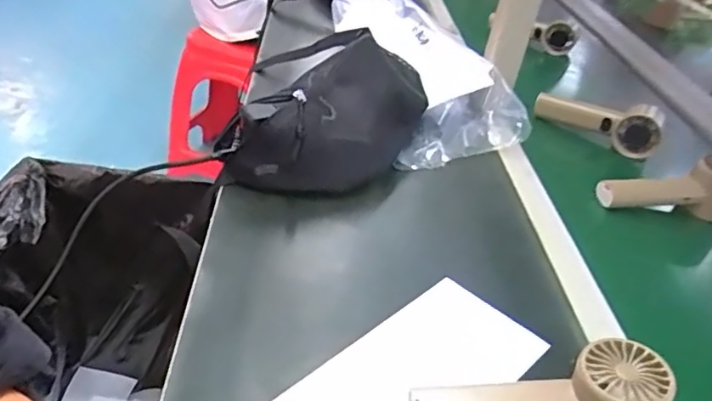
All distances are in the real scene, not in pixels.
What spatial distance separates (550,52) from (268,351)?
0.834 metres

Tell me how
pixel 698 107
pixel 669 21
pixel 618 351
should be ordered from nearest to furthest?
pixel 618 351
pixel 698 107
pixel 669 21

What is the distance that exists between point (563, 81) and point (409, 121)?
540 millimetres

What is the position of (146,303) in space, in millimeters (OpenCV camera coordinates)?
(-332, 164, 931)

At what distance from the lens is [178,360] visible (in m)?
0.408

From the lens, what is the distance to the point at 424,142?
68.8 centimetres

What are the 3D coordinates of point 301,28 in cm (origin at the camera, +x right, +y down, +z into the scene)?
(-9.4, -29.6, 101.1)

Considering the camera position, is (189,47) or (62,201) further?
(189,47)

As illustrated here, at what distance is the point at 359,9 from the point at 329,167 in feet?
1.184

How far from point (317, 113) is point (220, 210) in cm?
14.3

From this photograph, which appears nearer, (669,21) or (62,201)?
(62,201)

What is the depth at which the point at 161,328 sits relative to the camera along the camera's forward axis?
98.1cm

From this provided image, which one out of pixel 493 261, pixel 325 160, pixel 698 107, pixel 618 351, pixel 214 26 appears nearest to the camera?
pixel 618 351

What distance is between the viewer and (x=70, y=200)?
79.4 cm

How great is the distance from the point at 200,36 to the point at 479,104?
3.569ft

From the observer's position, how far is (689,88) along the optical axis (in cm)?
97.0

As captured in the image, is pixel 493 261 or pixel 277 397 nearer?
pixel 277 397

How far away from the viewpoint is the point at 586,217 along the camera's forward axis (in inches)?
27.39

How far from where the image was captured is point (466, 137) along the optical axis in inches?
27.32

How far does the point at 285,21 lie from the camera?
104.2 cm

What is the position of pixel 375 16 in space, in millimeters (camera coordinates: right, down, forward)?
(28, -268, 855)

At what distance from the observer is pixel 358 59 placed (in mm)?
697

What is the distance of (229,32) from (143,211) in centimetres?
82.3
